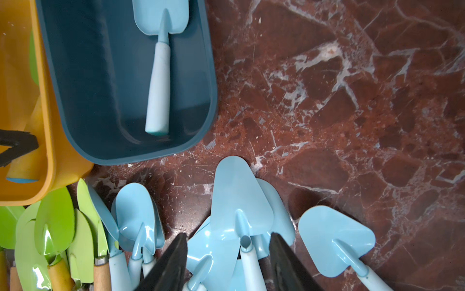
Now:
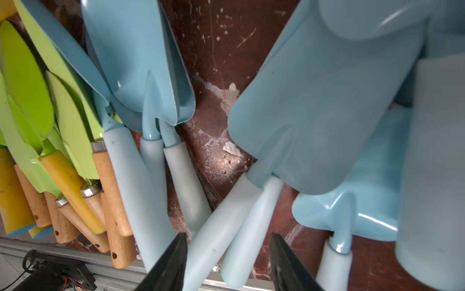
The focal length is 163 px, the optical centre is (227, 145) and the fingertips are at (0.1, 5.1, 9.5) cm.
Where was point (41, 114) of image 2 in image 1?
[63, 237]
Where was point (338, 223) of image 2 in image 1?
out of view
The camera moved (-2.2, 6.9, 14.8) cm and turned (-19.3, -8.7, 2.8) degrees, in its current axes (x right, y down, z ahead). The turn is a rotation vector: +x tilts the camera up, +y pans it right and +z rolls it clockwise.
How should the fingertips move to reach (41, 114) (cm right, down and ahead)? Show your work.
In image 1: (63, 237)
Lens distortion: small
Corrected for the turn = (63, 237) rotated by (19.3, 8.7, -2.8) degrees = (123, 173)
Shift in x = 123 − 41 = 82 px
Pixels from centre = 123 − 227 = -104 px
Depth = (focal length × move right − pixels from centre × move ahead) / shift = (163 × (-2.2) − (-104) × 14.8) / 82 = (-358.6 − (-1539.2)) / 82 = 1180.6 / 82 = 14.4 cm
Right of the camera ≈ -16.5 cm
Down from the camera ≈ -2.6 cm
From the fingertips = (right, down, depth) − fingertips = (-16.5, -2.6, 14.4) − (0.1, 5.1, 9.5) = (-16.6, -7.7, 4.9) cm
Between the fingers? no
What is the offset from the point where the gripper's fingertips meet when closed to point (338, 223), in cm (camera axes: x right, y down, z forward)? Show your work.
In image 1: out of view, so can't triangulate
Depth ≈ 11.7 cm
Right of the camera ≈ 8.0 cm
Down from the camera ≈ 5.2 cm
From the fingertips = (right, down, depth) − fingertips = (8.0, 5.2, 11.7) − (0.1, 5.1, 9.5) = (7.9, 0.1, 2.2) cm
Between the fingers? no
